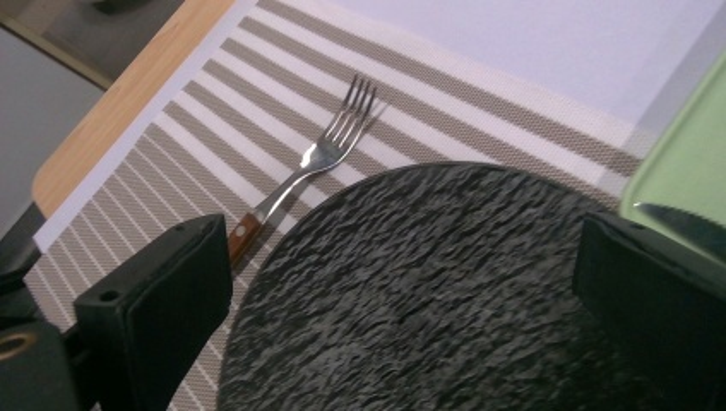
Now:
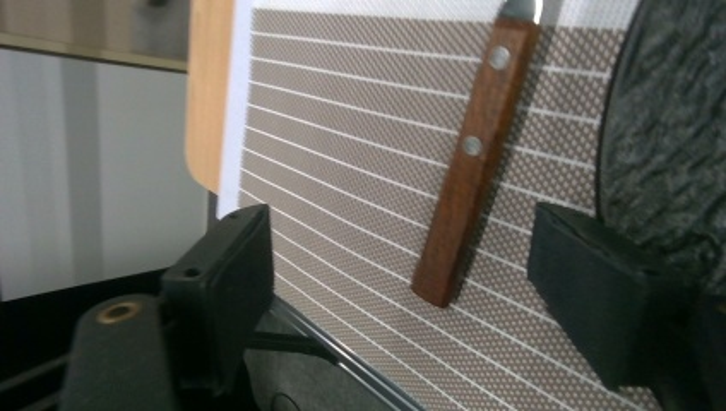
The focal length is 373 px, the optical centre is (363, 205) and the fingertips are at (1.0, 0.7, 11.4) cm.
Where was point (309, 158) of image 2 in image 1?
[132, 230]
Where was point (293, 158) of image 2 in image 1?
[122, 225]
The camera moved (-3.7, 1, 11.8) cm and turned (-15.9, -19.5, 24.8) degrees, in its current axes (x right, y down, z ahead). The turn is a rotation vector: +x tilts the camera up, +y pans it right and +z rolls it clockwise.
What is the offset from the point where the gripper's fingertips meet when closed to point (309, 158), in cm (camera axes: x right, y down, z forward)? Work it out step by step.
In image 1: (132, 230)
Lens distortion: small
Corrected for the turn = (132, 230) rotated by (15.9, 19.5, -24.8) degrees = (286, 189)
Parallax in y = 189 - 158 = 31 px
Pixels from centre = 189 - 205 = -16 px
Depth = (focal length * move down - pixels from centre * move ahead) / parallax = (373 * 1 - (-16) * 11.8) / 31 = (373 - (-188.8)) / 31 = 561.8 / 31 = 18.1 cm
Right of the camera = (x - centre x) * depth / focal length = (309 - 363) * 18.1 / 373 = -2.6 cm
Down from the camera = (y - centre y) * depth / focal length = (158 - 205) * 18.1 / 373 = -2.3 cm
Offset = (right, down, depth) - fingertips = (-2.6, -2.3, 18.1) - (1.0, 0.7, 11.4) = (-3.6, -3.0, 6.7) cm
Between the fingers? no
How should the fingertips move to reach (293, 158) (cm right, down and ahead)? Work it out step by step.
In image 1: (122, 225)
Lens distortion: small
Corrected for the turn = (122, 225) rotated by (15.9, 19.5, -24.8) degrees = (278, 188)
Parallax in y = 188 - 158 = 30 px
Pixels from centre = 188 - 205 = -17 px
Depth = (focal length * move down - pixels from centre * move ahead) / parallax = (373 * 1 - (-17) * 11.8) / 30 = (373 - (-200.6)) / 30 = 573.6 / 30 = 19.1 cm
Right of the camera = (x - centre x) * depth / focal length = (293 - 363) * 19.1 / 373 = -3.6 cm
Down from the camera = (y - centre y) * depth / focal length = (158 - 205) * 19.1 / 373 = -2.4 cm
Offset = (right, down, depth) - fingertips = (-3.6, -2.4, 19.1) - (1.0, 0.7, 11.4) = (-4.6, -3.1, 7.7) cm
Between the fingers? no
